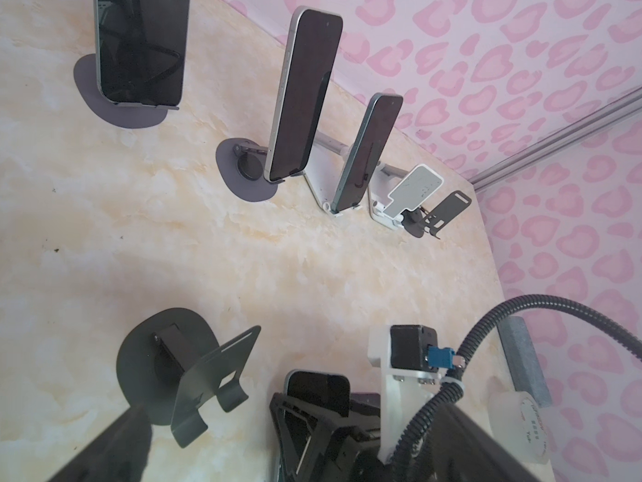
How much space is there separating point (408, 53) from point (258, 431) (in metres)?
0.627

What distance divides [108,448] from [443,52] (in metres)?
0.709

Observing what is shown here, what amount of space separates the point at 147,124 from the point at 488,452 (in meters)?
0.357

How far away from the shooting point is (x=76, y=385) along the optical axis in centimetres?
20.2

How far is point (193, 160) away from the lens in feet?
1.084

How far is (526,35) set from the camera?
0.588 metres

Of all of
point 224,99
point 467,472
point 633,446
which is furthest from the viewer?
point 633,446

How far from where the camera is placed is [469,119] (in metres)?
0.741

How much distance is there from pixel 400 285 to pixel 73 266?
43.1cm

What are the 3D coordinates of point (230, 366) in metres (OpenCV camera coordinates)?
(-0.064, 0.082, 0.210)

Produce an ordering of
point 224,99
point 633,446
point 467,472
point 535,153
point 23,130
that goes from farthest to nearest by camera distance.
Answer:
1. point 535,153
2. point 633,446
3. point 224,99
4. point 23,130
5. point 467,472

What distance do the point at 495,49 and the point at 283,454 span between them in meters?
0.702

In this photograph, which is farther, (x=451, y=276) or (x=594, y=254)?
(x=594, y=254)

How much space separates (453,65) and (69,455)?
0.756 m

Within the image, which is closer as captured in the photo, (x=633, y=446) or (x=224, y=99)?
(x=224, y=99)

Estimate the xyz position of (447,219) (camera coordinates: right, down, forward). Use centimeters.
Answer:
(21.9, -3.5, 56.9)

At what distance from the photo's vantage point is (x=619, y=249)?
68.5 centimetres

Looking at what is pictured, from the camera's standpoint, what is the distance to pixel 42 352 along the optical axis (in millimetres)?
195

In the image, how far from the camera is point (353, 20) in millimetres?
541

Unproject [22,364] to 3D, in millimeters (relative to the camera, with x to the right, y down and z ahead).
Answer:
(-200, 78, 186)

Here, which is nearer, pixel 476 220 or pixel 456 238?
pixel 456 238

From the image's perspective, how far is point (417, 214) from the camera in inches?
23.75

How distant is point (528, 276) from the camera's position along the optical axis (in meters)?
0.794
